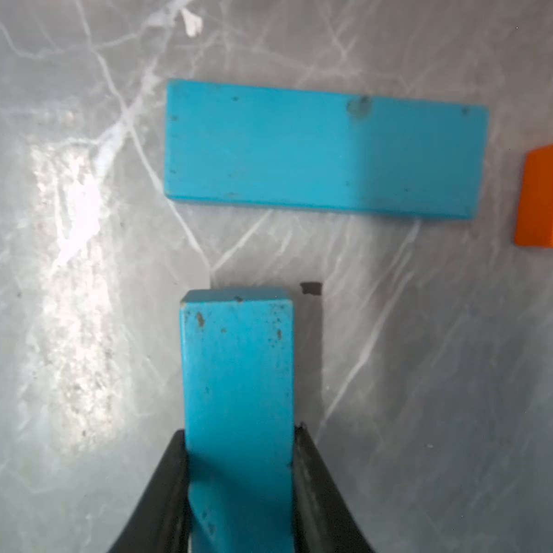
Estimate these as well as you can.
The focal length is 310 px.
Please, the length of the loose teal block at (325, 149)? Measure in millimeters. 88
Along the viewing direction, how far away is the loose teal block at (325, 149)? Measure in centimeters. 8.5
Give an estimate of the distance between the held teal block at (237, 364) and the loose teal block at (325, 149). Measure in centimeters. 5.9
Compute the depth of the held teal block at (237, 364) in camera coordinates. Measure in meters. 0.080
